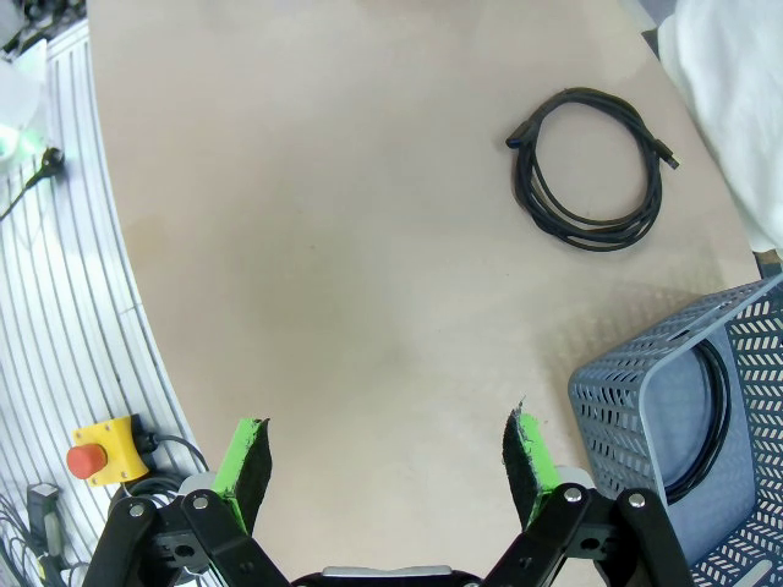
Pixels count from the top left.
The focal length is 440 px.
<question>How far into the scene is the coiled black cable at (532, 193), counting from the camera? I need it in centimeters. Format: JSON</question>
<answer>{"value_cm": 35.6}</answer>
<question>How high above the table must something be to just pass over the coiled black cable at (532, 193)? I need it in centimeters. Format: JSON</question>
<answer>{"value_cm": 2.8}</answer>
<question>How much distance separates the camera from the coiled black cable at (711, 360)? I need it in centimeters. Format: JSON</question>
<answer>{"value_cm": 35.7}</answer>
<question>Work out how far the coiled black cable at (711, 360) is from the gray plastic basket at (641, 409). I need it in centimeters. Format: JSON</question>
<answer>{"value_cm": 20.9}</answer>
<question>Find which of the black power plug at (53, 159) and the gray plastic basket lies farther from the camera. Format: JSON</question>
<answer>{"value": "black power plug"}</answer>
